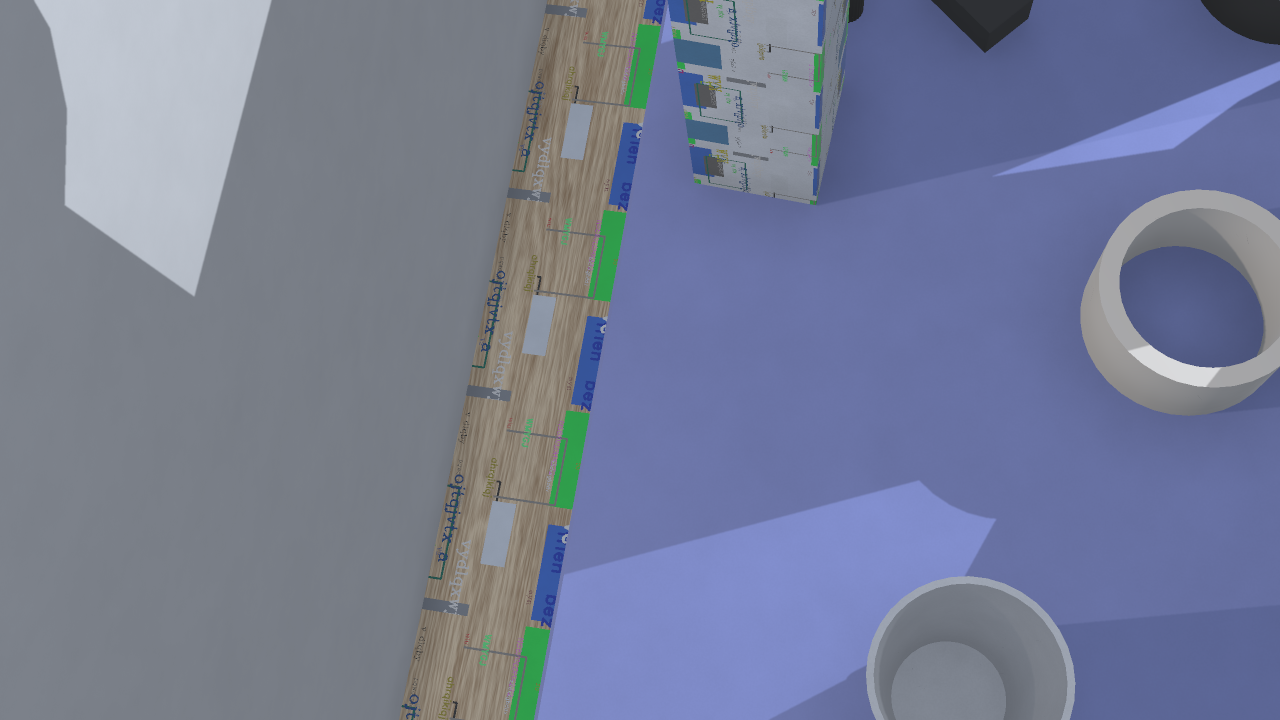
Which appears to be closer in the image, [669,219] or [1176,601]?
[1176,601]

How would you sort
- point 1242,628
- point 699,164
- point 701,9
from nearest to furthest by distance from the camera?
point 701,9 → point 1242,628 → point 699,164

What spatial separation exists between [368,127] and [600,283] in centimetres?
49.2

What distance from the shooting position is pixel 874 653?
24.72 inches

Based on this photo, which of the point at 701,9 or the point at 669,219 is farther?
the point at 669,219

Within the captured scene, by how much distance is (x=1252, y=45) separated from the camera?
31.10 inches

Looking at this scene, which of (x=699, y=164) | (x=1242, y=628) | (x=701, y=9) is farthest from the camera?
(x=699, y=164)

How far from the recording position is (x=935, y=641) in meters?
0.71

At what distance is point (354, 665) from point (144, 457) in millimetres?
522

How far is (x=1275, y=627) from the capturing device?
0.71 meters

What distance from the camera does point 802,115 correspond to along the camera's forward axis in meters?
0.69

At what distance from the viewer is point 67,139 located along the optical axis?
2.576 ft

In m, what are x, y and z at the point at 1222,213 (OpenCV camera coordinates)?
(0.266, -0.067, 0.719)

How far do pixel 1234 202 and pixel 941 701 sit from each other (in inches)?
10.34

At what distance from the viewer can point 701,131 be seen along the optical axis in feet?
2.41

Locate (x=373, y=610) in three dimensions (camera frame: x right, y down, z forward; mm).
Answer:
(-242, 227, 1430)

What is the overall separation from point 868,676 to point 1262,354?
0.770 ft

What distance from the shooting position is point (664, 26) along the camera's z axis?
0.82 meters

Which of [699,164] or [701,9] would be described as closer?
[701,9]

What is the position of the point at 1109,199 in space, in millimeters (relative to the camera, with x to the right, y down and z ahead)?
(230, -79, 773)

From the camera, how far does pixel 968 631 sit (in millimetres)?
694

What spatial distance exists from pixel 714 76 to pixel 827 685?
10.96 inches
